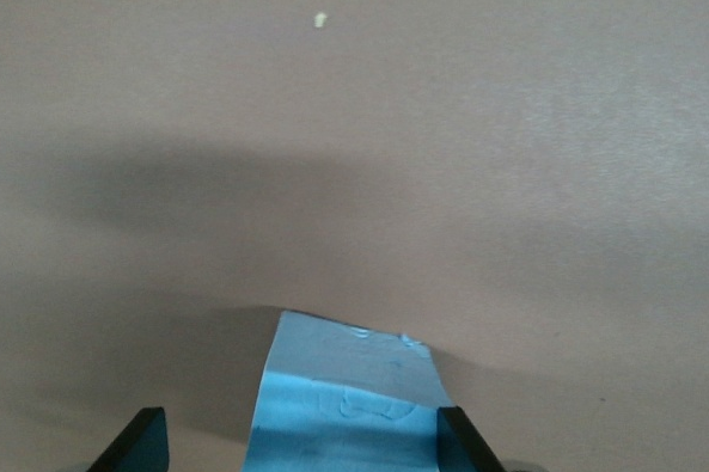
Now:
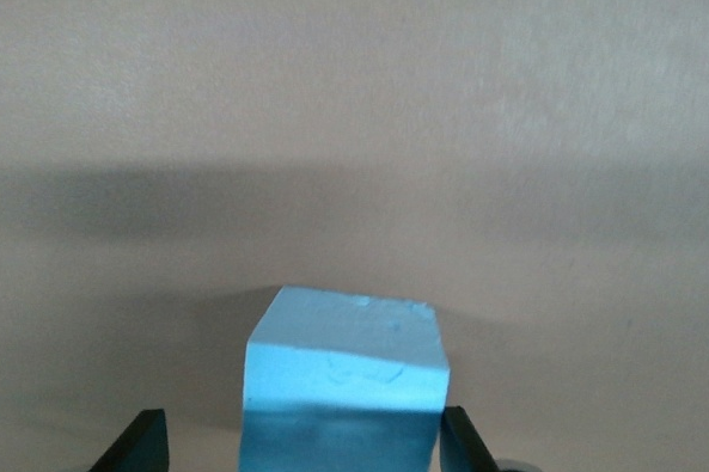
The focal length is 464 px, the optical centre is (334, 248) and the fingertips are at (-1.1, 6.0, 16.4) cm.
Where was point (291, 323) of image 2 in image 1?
[299, 352]
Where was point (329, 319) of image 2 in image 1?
[334, 351]
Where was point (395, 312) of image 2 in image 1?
[393, 347]
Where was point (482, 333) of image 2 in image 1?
[475, 375]
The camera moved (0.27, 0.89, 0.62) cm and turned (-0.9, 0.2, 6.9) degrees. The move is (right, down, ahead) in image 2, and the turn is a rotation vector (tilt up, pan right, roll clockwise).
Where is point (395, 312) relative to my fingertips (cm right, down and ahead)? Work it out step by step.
Same point in image 1: (393, 347)
Lens distortion: small
Without the rotation = (393, 347) rotated by (0.9, -0.2, -6.9) degrees = (402, 332)
Shift in y = 332 - 312 = 20 px
Pixels from centre = 332 - 248 = 84 px
Depth = (focal length × move down - pixels from centre × move ahead) / shift = (464 × 0.89 - 84 × 0.62) / 20 = (412.96 - 52.08) / 20 = 360.88 / 20 = 18.0 cm
Right of the camera = (x - centre x) × depth / focal length = (395 - 334) × 18.0 / 464 = 2.4 cm
Down from the camera = (y - centre y) × depth / focal length = (312 - 248) × 18.0 / 464 = 2.5 cm
Offset = (right, down, depth) - fingertips = (2.4, 2.5, 18.0) - (-1.1, 6.0, 16.4) = (3.5, -3.5, 1.6) cm
Between the fingers? no
